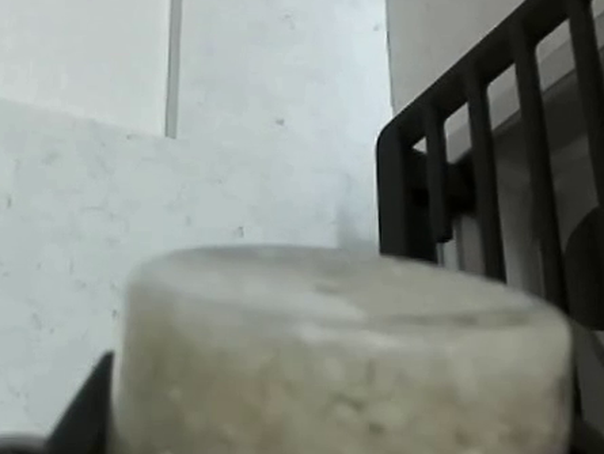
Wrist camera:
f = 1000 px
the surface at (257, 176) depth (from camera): 62.0 cm.
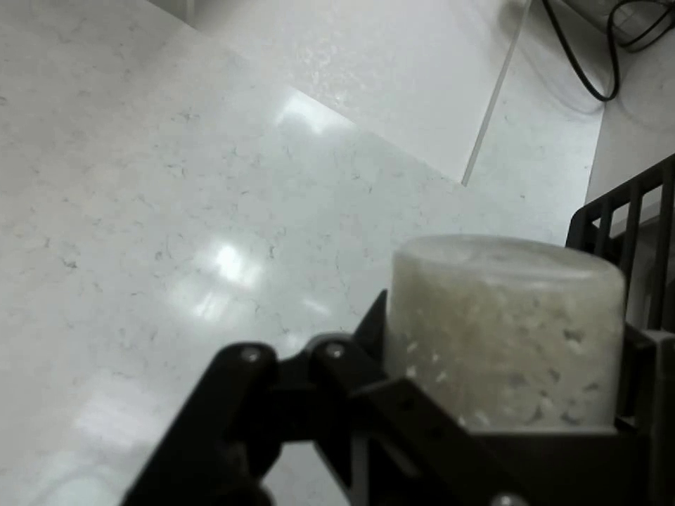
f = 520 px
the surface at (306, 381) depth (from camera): 12.1 cm.
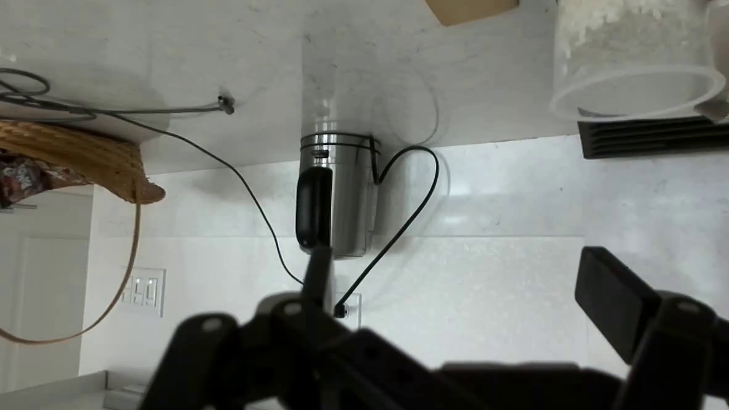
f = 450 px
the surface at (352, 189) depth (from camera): 70.8 cm.
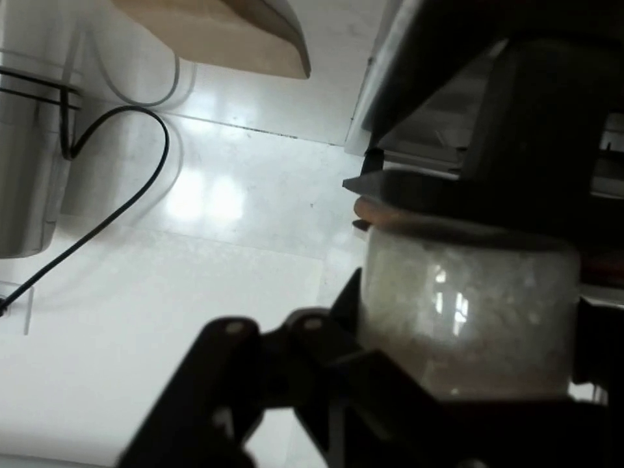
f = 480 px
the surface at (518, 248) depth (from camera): 11.3 cm.
